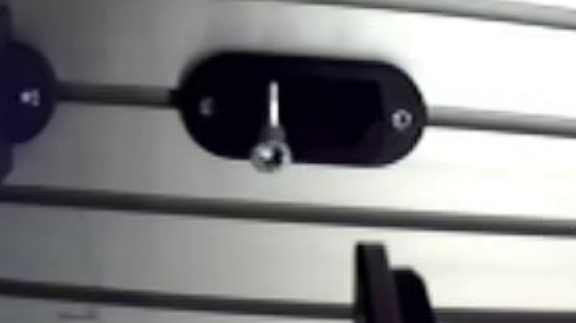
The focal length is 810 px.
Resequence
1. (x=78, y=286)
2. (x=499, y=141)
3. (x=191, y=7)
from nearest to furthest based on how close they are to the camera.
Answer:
(x=191, y=7)
(x=499, y=141)
(x=78, y=286)

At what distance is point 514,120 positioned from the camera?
0.358 meters

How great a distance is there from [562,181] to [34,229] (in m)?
0.249

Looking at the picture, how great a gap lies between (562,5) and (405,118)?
0.286 ft

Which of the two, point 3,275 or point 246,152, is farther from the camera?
point 3,275

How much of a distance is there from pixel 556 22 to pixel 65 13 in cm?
21.6

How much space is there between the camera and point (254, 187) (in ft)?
1.181

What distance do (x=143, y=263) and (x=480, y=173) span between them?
0.530 ft

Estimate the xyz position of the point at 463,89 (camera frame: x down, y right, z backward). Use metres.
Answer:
(-0.032, 0.077, -0.346)

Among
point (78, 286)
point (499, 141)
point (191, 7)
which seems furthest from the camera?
point (78, 286)

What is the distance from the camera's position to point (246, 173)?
0.357 metres

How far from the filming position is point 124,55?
33.9cm

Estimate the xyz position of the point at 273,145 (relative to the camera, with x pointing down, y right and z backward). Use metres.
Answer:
(-0.006, -0.005, -0.295)

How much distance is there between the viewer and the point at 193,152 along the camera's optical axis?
0.354 metres

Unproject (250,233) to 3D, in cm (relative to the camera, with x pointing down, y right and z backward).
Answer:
(3.3, -1.7, -36.8)

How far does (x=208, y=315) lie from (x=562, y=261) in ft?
0.573

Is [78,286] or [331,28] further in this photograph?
[78,286]

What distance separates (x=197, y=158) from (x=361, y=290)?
212 millimetres

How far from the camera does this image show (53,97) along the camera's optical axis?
336 millimetres

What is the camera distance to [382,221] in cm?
37.2

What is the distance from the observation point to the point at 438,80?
345 millimetres

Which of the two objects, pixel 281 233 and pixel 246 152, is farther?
pixel 281 233

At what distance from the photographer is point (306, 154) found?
33.5cm
